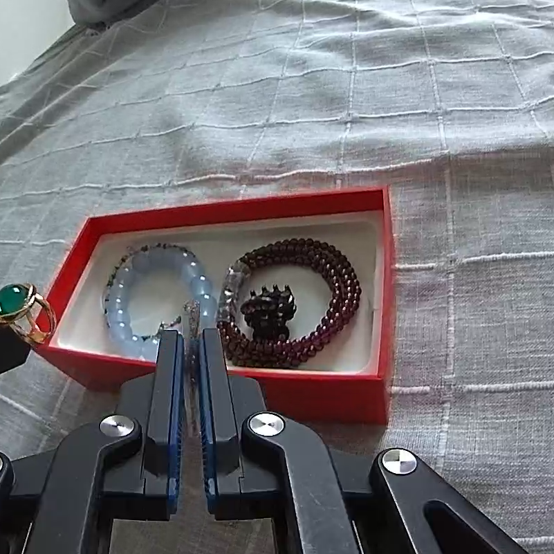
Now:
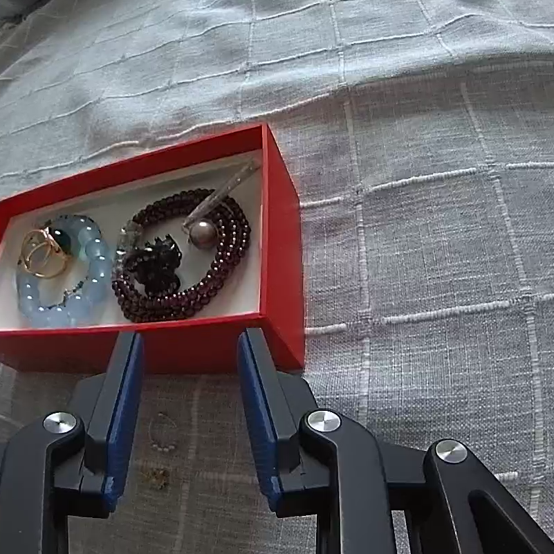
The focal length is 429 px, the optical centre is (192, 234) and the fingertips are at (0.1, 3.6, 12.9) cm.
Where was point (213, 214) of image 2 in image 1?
[325, 268]
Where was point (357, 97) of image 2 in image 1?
[458, 166]
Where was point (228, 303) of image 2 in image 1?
[334, 358]
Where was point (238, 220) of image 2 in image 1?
[350, 280]
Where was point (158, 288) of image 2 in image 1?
[267, 336]
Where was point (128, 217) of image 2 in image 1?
[235, 257]
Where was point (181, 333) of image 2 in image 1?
[288, 383]
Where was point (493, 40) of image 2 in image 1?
out of view
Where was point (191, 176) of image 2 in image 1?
[303, 226]
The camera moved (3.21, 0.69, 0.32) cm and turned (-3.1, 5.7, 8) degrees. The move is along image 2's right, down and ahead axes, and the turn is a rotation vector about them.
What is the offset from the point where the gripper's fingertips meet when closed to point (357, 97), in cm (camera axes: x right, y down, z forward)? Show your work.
Match in image 1: (458, 166)
Lens distortion: too large to triangulate
Depth by eye: about 22.6 cm
Right of the camera: about 9.5 cm
Down from the camera: about -7.9 cm
From the fingertips = (right, down, depth) - fingertips = (9.5, -7.9, 22.6) - (0.1, 3.6, 12.9) = (9.4, -11.5, 9.7) cm
Would closing now pinch that exact spot? no
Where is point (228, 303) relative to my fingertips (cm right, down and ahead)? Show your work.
Match in image 1: (334, 358)
Lens distortion: too large to triangulate
Depth by eye: about 16.0 cm
Right of the camera = (x - centre x) * depth / focal length = (228 - 192) * 16.0 / 429 = 1.3 cm
Down from the camera = (y - centre y) * depth / focal length = (303 - 234) * 16.0 / 429 = 2.6 cm
From the fingertips = (right, down, depth) - fingertips = (1.3, 2.6, 16.0) - (0.1, 3.6, 12.9) = (1.2, -1.0, 3.1) cm
Would closing now pinch that exact spot? no
